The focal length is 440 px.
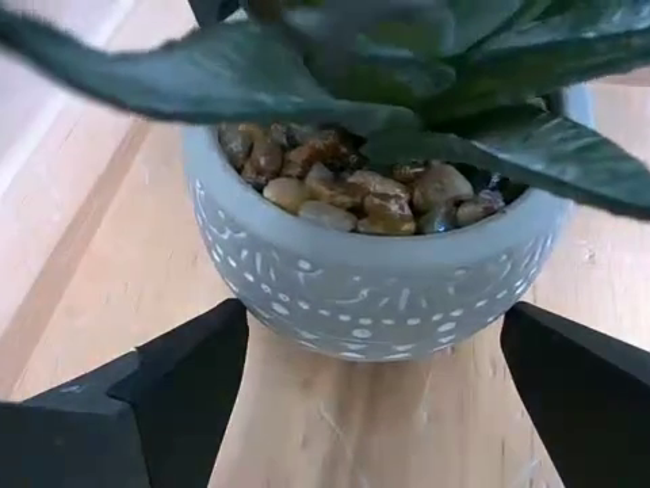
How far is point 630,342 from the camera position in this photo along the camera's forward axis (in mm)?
136

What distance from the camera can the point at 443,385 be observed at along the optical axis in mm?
131

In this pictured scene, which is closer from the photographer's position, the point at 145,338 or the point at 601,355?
the point at 601,355

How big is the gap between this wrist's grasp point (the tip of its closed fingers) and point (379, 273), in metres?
0.035

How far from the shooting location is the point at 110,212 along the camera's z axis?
170 mm

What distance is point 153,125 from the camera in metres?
0.194

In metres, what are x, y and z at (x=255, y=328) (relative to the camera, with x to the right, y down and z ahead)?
(-0.023, 0.027, 0.143)

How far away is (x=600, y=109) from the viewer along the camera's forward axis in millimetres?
190

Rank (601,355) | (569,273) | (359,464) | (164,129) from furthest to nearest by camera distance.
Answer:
(164,129), (569,273), (359,464), (601,355)

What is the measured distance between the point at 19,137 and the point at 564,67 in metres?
0.213

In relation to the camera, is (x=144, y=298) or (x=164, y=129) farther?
(x=164, y=129)

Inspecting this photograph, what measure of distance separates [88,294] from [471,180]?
130 mm

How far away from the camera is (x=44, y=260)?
159 millimetres

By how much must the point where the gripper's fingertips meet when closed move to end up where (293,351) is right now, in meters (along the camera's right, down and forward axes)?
(-0.021, 0.014, 0.029)

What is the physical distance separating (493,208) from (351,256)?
1.35 inches

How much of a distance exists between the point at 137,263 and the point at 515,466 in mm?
137

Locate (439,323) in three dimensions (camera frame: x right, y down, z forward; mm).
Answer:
(23, 16, 87)

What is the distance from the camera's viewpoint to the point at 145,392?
62 mm

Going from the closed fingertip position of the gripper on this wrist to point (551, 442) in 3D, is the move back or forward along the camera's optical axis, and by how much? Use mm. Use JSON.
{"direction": "back", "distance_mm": 28}

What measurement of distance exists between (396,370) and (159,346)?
0.079m

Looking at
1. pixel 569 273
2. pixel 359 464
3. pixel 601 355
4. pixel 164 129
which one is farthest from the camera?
pixel 164 129

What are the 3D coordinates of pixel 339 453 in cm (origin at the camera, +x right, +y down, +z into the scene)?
(0.4, 5.9, 12.2)

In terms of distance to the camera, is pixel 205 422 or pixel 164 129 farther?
pixel 164 129

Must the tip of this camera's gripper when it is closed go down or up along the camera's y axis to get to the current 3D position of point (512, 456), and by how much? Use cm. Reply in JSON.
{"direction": "down", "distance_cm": 3.9}

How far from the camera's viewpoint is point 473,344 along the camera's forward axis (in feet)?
0.449

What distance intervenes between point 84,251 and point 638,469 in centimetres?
16.8

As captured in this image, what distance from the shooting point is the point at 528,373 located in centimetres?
8.9
